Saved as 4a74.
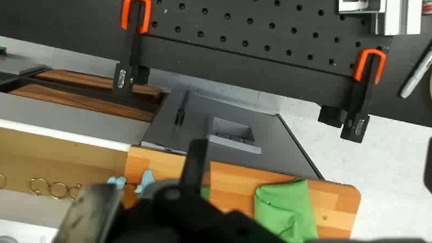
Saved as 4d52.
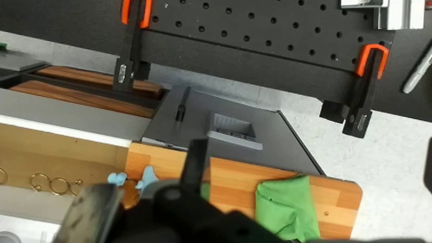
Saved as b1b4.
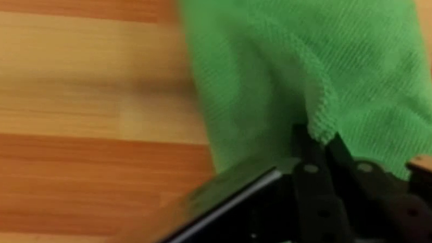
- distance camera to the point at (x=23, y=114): 212 millimetres.
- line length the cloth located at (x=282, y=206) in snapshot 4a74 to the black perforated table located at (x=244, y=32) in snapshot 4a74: 305 millimetres.
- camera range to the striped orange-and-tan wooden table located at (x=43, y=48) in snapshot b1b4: 199 millimetres.
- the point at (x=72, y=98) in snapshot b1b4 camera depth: 207 millimetres.
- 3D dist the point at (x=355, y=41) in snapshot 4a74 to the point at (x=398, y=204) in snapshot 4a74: 949 millimetres.
